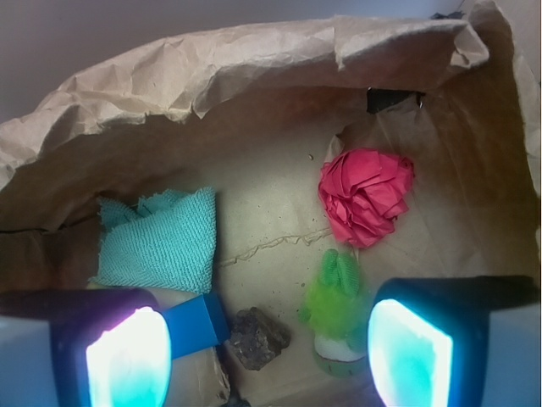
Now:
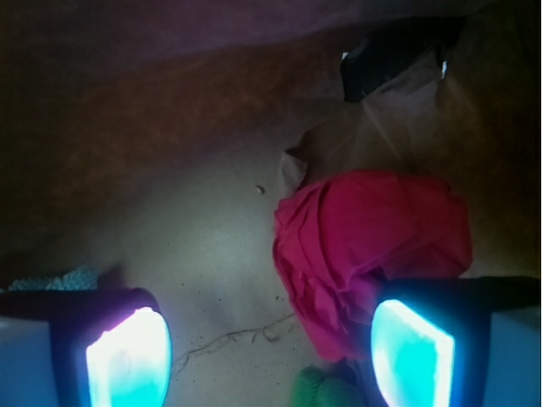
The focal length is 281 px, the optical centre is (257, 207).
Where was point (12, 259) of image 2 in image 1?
[149, 180]
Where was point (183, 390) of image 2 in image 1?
[252, 267]
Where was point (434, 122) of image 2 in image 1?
[413, 131]
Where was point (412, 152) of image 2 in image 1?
[400, 146]
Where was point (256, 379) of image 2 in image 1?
[296, 263]
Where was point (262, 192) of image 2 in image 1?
[312, 159]
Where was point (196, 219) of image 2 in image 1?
[270, 169]
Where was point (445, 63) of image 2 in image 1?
[421, 101]
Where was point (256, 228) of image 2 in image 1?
[305, 179]
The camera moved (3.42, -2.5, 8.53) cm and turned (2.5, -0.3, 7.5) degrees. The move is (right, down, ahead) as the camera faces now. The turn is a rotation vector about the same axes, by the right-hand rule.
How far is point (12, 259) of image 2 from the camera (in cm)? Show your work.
In image 1: (149, 180)
Lens distortion: too large to triangulate
Depth ~ 12.0 cm
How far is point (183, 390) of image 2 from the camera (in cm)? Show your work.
In image 1: (252, 267)
Lens distortion: too large to triangulate
Depth ~ 11.2 cm
